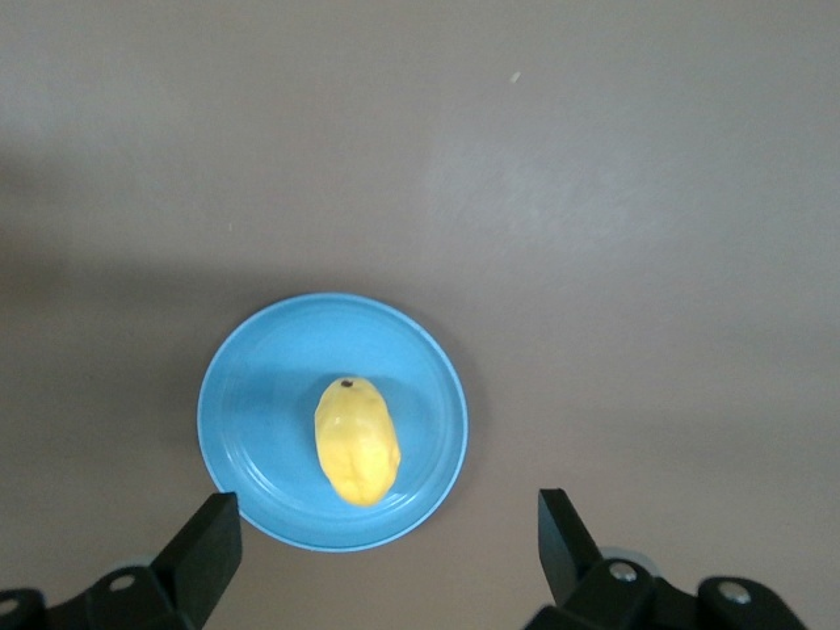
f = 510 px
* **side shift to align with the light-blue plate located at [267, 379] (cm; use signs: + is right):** -10.3
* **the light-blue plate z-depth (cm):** 37.6
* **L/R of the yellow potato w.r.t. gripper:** left
